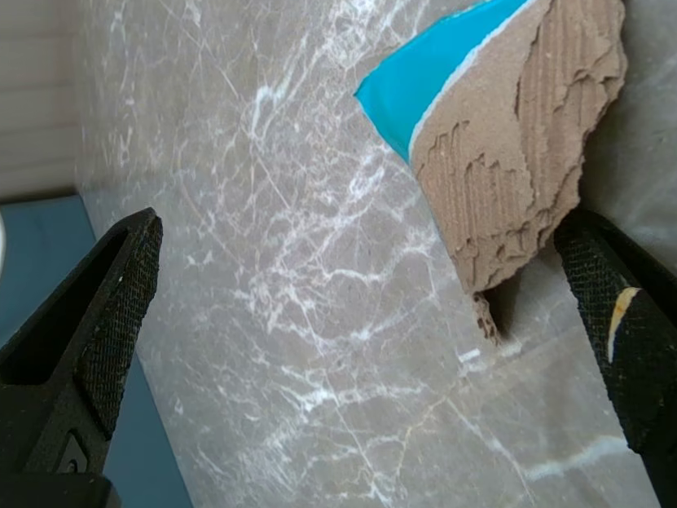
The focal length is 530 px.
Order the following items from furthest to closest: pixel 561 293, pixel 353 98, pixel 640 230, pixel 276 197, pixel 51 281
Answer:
pixel 51 281, pixel 276 197, pixel 353 98, pixel 561 293, pixel 640 230

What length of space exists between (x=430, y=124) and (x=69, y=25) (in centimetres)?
51.1

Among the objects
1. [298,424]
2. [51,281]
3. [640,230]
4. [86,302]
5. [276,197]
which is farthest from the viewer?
[51,281]

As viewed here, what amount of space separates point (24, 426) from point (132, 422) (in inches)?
24.76

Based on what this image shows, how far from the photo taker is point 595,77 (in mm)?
97

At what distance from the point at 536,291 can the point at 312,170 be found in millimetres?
105

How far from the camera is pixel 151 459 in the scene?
62.0cm

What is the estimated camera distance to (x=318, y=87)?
0.633 feet

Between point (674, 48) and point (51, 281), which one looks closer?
point (674, 48)

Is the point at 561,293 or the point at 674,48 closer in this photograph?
the point at 674,48

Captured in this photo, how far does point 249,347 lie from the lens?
1.061 feet

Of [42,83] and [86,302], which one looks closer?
[86,302]

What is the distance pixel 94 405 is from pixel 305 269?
0.529 ft

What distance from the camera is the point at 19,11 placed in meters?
0.456

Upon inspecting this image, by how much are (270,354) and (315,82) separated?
16.2 centimetres

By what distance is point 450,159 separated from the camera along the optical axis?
4.58 inches

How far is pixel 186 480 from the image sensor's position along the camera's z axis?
1.984 feet

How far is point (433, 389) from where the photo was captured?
0.184 metres

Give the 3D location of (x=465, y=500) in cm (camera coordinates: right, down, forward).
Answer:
(4.4, 8.5, 18.5)

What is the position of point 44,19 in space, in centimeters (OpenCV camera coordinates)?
(-28.1, -22.3, 47.7)

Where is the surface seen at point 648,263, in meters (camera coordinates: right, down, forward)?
(0.056, 0.002, 0.097)

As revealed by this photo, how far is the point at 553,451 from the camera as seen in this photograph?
0.147m

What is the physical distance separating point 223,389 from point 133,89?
0.239m
